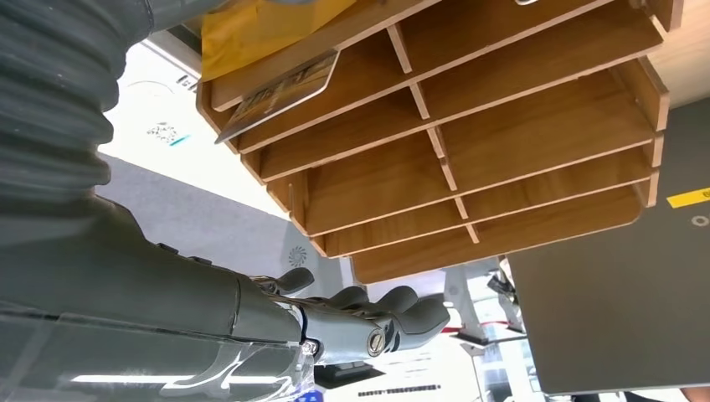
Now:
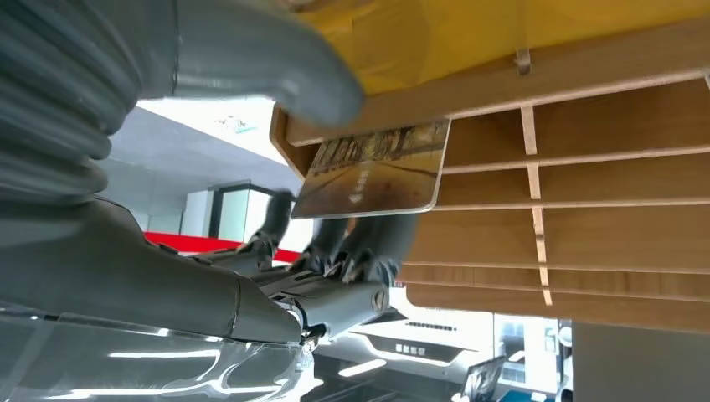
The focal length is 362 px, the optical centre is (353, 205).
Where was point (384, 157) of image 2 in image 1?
[290, 86]
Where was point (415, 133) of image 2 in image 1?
[314, 67]
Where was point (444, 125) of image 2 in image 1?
[334, 55]
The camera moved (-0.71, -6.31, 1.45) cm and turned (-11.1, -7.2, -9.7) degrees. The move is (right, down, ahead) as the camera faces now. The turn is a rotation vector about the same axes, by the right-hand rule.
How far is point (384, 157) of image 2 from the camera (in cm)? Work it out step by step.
Match in image 1: (290, 86)
Lens distortion: small
Without the rotation = (290, 86) rotated by (11.1, 7.2, 9.7) degrees = (361, -2)
Disparity in y = -2 − 157 = -159 px
Pixels from centre = -2 − 205 = -207 px
Depth = (focal length × move down − pixels from centre × move ahead) ÷ disparity = (362 × (-6.31) − (-207) × 1.45) ÷ (-159) = (-2284.22 − (-300.15)) ÷ (-159) = -1984.07 ÷ (-159) = 12.5 cm
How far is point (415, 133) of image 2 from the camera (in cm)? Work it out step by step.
Match in image 1: (314, 67)
Lens distortion: small
Without the rotation = (314, 67) rotated by (11.1, 7.2, 9.7) degrees = (390, -22)
Disparity in y = -22 − 133 = -155 px
Pixels from centre = -22 − 205 = -227 px
Depth = (focal length × move down − pixels from centre × move ahead) ÷ disparity = (362 × (-6.31) − (-227) × 1.45) ÷ (-155) = (-2284.22 − (-329.15)) ÷ (-155) = -1955.07 ÷ (-155) = 12.6 cm
